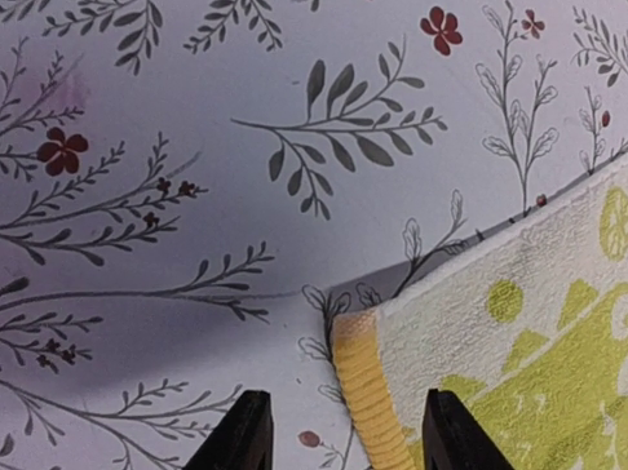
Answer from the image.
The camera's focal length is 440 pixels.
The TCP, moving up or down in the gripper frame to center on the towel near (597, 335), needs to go 4.7 cm down.
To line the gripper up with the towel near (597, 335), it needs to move 11.3 cm to the right.
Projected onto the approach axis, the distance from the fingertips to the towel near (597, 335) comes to 6.4 cm.
